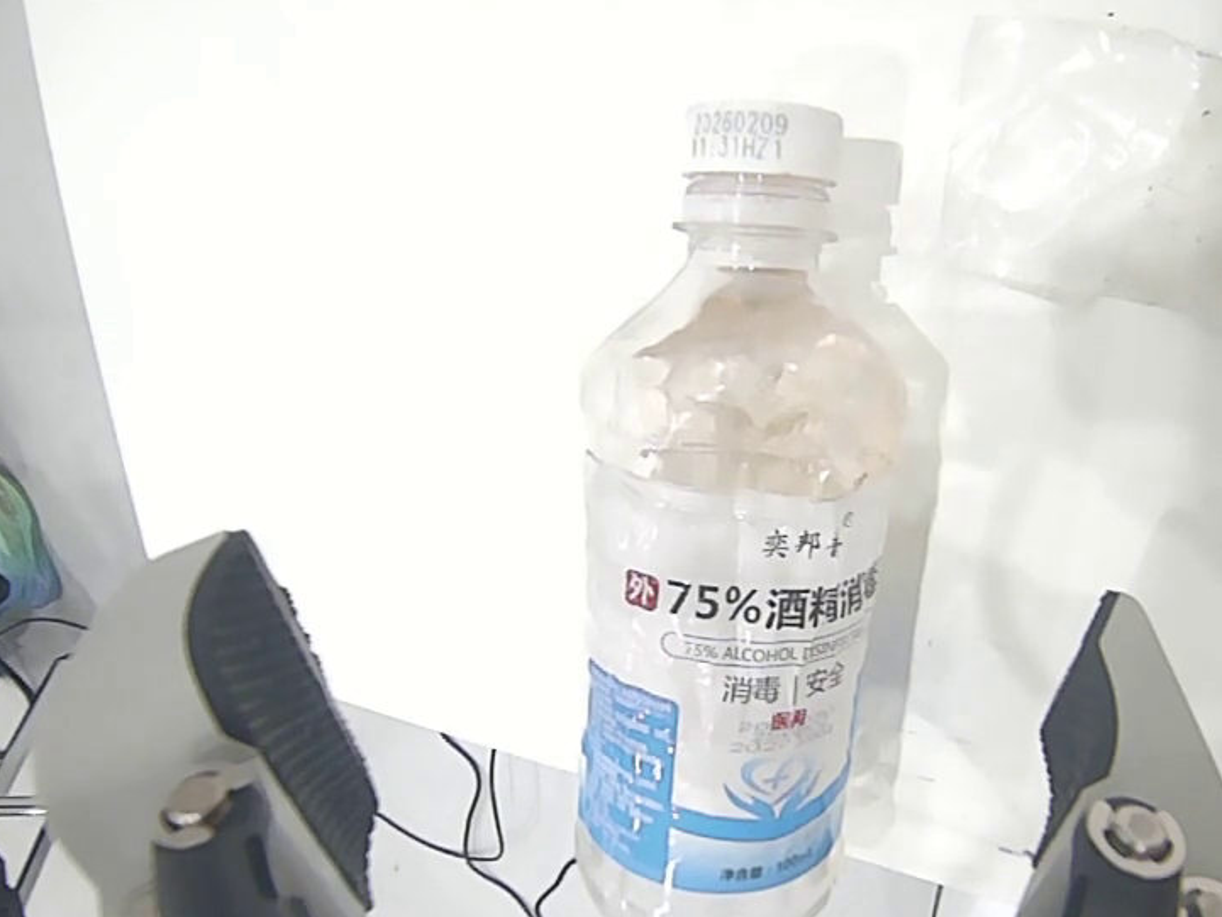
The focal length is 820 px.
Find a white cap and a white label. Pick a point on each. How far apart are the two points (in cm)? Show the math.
White cap: pixel (785, 139), depth ≈ 13.9 cm
White label: pixel (724, 611), depth ≈ 15.2 cm
Gap in the image plane ≈ 8.3 cm
Depth gap = 15.2 − 13.9 = 1.3 cm
Total distance = √(gap in the image plane² + depth gap²) = √(8.3² + 1.3²) = 8.4 cm
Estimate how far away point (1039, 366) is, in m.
0.169
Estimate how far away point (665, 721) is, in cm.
16.2
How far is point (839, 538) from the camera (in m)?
0.154
